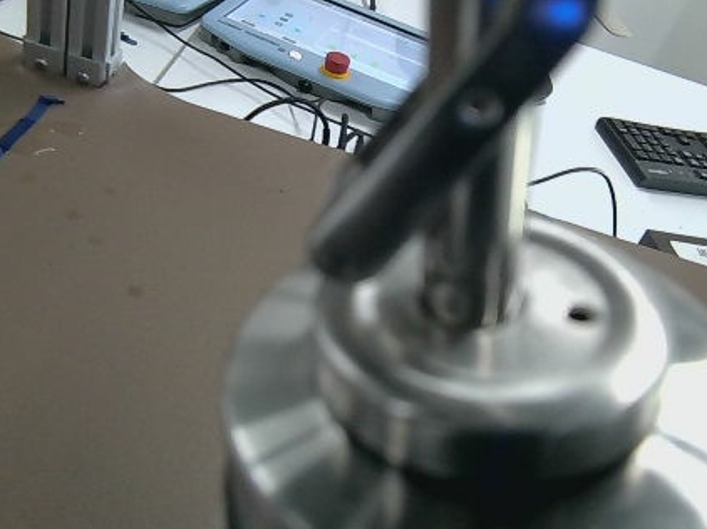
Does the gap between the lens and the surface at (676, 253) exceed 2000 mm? No.
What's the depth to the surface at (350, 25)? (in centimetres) About 99 cm from the camera.
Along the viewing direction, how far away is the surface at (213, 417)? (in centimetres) Roughly 42 cm from the viewpoint.
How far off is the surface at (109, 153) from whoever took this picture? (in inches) It's about 22 in away.
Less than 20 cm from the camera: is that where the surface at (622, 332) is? Yes.
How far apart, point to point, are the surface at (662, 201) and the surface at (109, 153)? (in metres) Straight line: 0.66 m.
